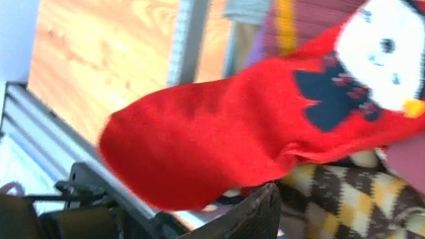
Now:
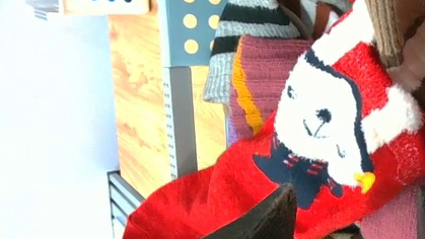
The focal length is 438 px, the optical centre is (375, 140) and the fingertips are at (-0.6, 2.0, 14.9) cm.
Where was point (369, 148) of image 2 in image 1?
out of view
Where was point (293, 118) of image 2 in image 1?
[360, 41]
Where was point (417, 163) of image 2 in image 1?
out of view
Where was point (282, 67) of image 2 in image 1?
out of view
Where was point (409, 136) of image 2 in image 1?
out of view
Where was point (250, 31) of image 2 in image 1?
out of view
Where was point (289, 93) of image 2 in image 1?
[366, 18]
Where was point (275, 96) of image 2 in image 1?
[317, 23]
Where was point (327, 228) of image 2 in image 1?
[354, 148]
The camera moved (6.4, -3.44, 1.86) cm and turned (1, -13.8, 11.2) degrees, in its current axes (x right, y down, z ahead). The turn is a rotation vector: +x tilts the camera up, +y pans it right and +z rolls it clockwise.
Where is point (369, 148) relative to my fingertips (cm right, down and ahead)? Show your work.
In image 1: out of view, so can't triangulate
Estimated depth ≈ 15.6 cm
Right of the camera = (x − centre x) × depth ÷ focal length = (369 − 375) × 15.6 ÷ 438 = -0.2 cm
Down from the camera = (y − centre y) × depth ÷ focal length = (148 − 140) × 15.6 ÷ 438 = 0.3 cm
Offset = (right, down, depth) − fingertips = (-0.2, 0.3, 15.6) − (-0.6, 2.0, 14.9) = (0.4, -1.7, 0.7) cm
Between the fingers? no
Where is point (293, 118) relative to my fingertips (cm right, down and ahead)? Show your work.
In image 1: (360, 41)
Lens distortion: small
With the camera's turn undone = (360, 41) rotated by (-1, 13.8, -11.2) degrees = (447, 42)
Disparity in x = 447 − 293 = 154 px
Pixels from centre = 447 − 375 = 72 px
Depth = (focal length × move right − pixels from centre × move ahead) ÷ disparity = (438 × 6.4 − 72 × 1.86) ÷ 154 = (2803.2 − 133.92) ÷ 154 = 2669.28 ÷ 154 = 17.3 cm
Right of the camera = (x − centre x) × depth ÷ focal length = (293 − 375) × 17.3 ÷ 438 = -3.2 cm
Down from the camera = (y − centre y) × depth ÷ focal length = (118 − 140) × 17.3 ÷ 438 = -0.9 cm
Offset = (right, down, depth) − fingertips = (-3.2, -0.9, 17.3) − (-0.6, 2.0, 14.9) = (-2.6, -2.9, 2.4) cm
Between the fingers? no
